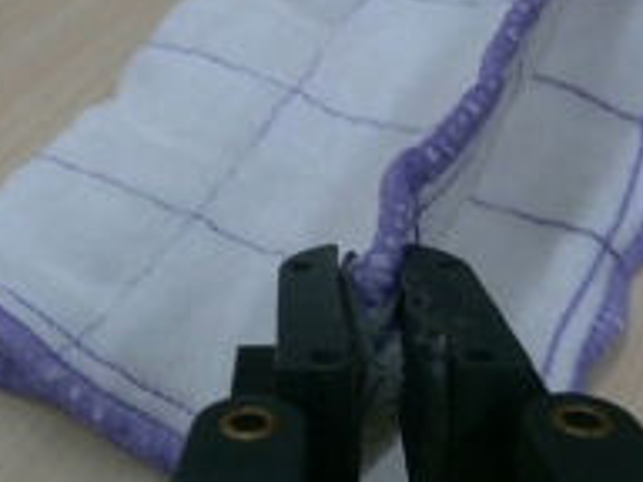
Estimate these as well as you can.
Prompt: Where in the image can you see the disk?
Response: I can't see the disk here.

Prompt: Which sits in front relative to the camera, point [169, 41] or point [125, 172]?
Response: The closer one is point [125, 172].

Prompt: Can you tell how far the cloth near [306, 138] is from the camera, in inches? A rough figure will do.
Response: Its depth is about 7 in.

Prompt: What's the camera's distance to point [467, 446], in inches? A rough figure will do.
Response: Estimated at 3 in.

